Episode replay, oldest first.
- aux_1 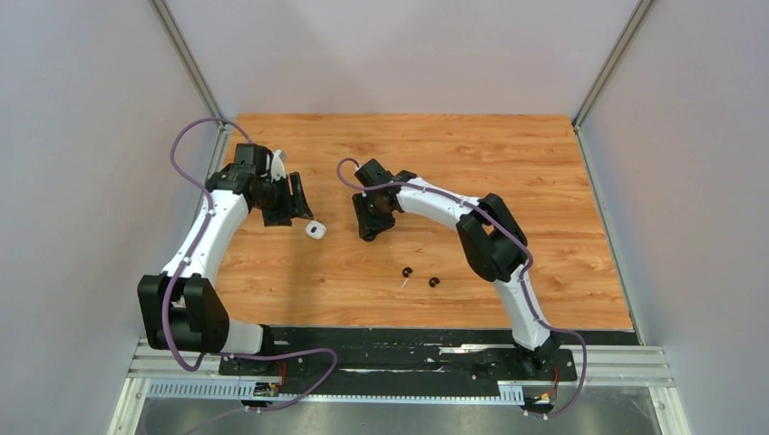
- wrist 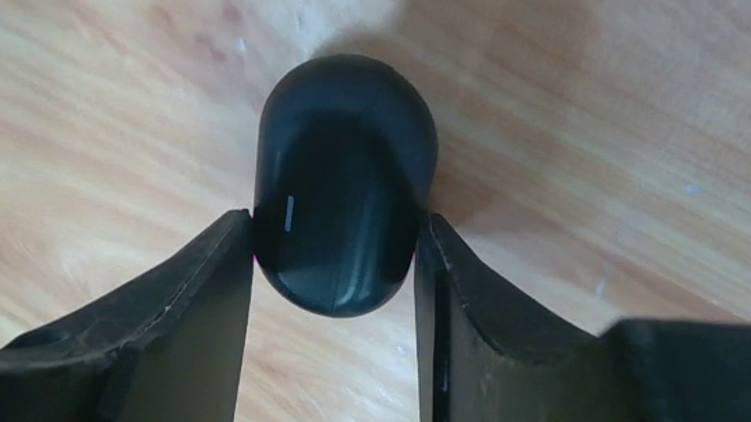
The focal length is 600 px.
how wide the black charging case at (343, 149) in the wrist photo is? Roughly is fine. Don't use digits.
thirty-eight millimetres
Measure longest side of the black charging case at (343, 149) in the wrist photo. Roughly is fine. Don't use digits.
sixty millimetres
